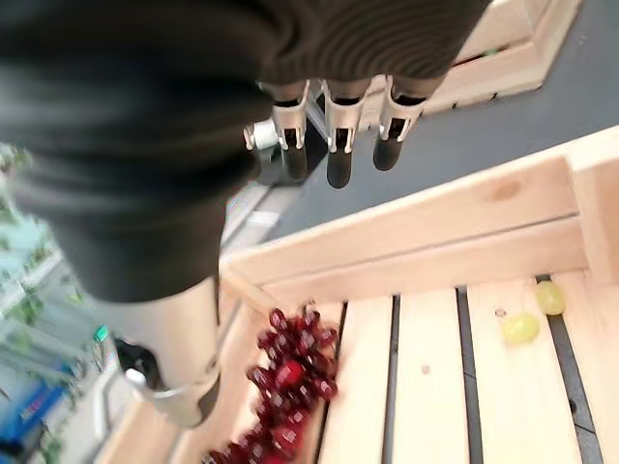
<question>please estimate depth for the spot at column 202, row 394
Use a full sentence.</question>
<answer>The spot at column 202, row 394 sits 8.5 centimetres from the camera.</answer>
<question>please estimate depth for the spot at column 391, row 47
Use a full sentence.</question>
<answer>The spot at column 391, row 47 sits 7.1 centimetres from the camera.</answer>
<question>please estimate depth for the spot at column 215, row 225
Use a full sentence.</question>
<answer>The spot at column 215, row 225 sits 6.9 centimetres from the camera.</answer>
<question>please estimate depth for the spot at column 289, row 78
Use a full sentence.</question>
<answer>The spot at column 289, row 78 sits 7.7 centimetres from the camera.</answer>
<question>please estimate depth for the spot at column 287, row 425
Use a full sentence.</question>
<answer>The spot at column 287, row 425 sits 28.3 centimetres from the camera.</answer>
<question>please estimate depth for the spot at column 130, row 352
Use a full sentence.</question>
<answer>The spot at column 130, row 352 sits 7.3 centimetres from the camera.</answer>
